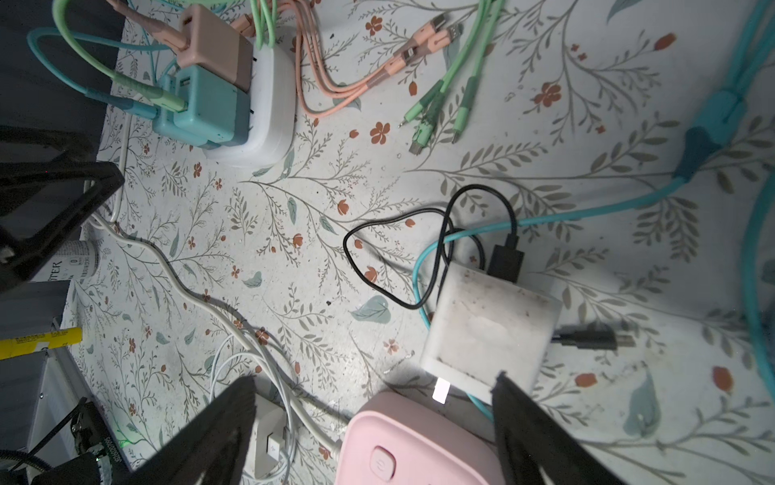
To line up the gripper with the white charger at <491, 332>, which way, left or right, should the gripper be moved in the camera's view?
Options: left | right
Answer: right
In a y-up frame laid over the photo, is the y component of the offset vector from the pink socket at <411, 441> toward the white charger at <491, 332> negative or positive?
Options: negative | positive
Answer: positive
